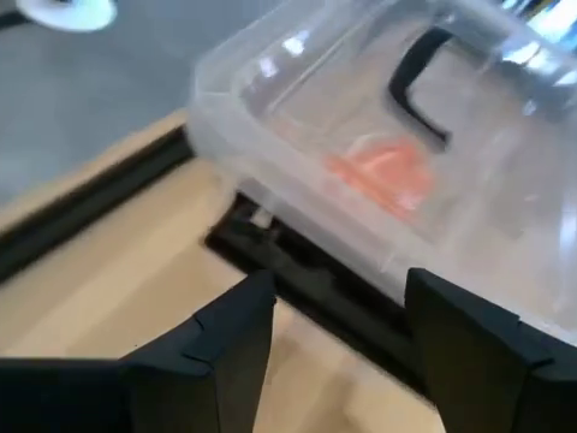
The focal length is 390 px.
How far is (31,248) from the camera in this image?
0.778 ft

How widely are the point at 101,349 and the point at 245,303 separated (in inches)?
7.27

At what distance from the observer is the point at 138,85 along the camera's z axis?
4.302ft

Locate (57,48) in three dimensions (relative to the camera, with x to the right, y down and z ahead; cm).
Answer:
(-76.3, -55.3, 128.6)

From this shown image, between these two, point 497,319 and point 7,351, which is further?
point 7,351

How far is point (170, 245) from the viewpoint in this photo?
0.892ft

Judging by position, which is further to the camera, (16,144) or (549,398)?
(16,144)

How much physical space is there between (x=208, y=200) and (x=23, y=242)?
0.401 feet

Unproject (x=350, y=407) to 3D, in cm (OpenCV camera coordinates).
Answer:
(4.1, 12.5, 25.2)

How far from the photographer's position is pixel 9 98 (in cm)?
113.3

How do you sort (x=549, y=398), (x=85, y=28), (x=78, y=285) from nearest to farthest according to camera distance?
(x=549, y=398), (x=78, y=285), (x=85, y=28)

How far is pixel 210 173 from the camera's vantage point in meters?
0.32

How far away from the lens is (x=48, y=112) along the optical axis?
1148 mm

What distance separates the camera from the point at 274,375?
0.813 ft

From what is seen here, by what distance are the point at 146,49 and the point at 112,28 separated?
0.482 ft

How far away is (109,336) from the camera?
0.23m

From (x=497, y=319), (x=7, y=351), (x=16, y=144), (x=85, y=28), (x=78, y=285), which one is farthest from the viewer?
(x=85, y=28)

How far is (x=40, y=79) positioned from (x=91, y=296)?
1.25 m

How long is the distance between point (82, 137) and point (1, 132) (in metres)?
0.20

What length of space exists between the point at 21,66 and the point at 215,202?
1266 mm

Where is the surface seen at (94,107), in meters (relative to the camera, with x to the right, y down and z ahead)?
(-0.601, -0.337, 1.209)

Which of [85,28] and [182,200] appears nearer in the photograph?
[182,200]

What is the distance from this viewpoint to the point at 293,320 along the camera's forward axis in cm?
27.2
